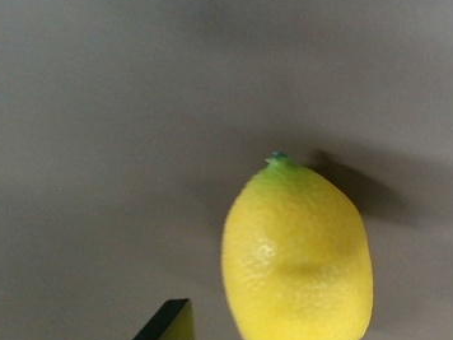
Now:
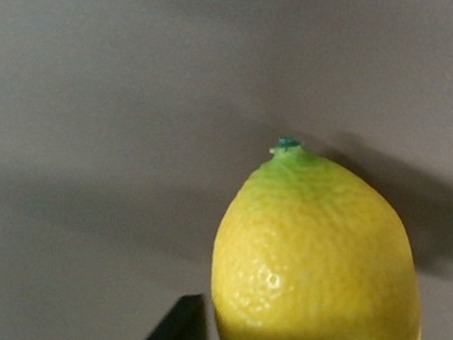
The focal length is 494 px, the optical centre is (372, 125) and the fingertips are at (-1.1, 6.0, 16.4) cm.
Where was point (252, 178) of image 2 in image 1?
[253, 179]
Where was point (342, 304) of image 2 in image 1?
[316, 261]
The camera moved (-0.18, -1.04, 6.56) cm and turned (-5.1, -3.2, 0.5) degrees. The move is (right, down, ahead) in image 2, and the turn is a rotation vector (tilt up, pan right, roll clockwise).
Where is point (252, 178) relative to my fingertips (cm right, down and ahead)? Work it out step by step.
Match in image 1: (253, 179)
Lens distortion: small
Corrected for the turn = (253, 179) rotated by (5.1, 3.2, -0.5) degrees = (283, 135)
Shift in y = 135 − 178 = -43 px
Pixels from centre = 135 − 125 = 10 px
Depth = (focal length × move down − pixels from centre × move ahead) / shift = (494 × (-1.04) − 10 × 6.56) / (-43) = (-513.76 − 65.6) / (-43) = -579.36 / (-43) = 13.5 cm
Right of the camera = (x − centre x) × depth / focal length = (252 − 372) × 13.5 / 494 = -3.3 cm
Down from the camera = (y − centre y) × depth / focal length = (178 − 125) × 13.5 / 494 = 1.4 cm
From the fingertips = (right, down, depth) − fingertips = (-3.3, 1.4, 13.5) − (-1.1, 6.0, 16.4) = (-2.2, -4.6, -2.9) cm
Would closing now pinch that exact spot? no
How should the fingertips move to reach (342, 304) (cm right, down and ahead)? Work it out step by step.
Match in image 1: (316, 261)
Lens distortion: small
Corrected for the turn = (316, 261) rotated by (5.1, 3.2, -0.5) degrees = (346, 215)
Shift in y = 215 − 304 = -89 px
Pixels from centre = 215 − 125 = 90 px
Depth = (focal length × move down − pixels from centre × move ahead) / shift = (494 × (-1.04) − 90 × 6.56) / (-89) = (-513.76 − 590.4) / (-89) = -1104.16 / (-89) = 12.4 cm
Right of the camera = (x − centre x) × depth / focal length = (342 − 372) × 12.4 / 494 = -0.8 cm
Down from the camera = (y − centre y) × depth / focal length = (304 − 125) × 12.4 / 494 = 4.5 cm
From the fingertips = (right, down, depth) − fingertips = (-0.8, 4.5, 12.4) − (-1.1, 6.0, 16.4) = (0.3, -1.5, -4.0) cm
Would closing now pinch that exact spot? no
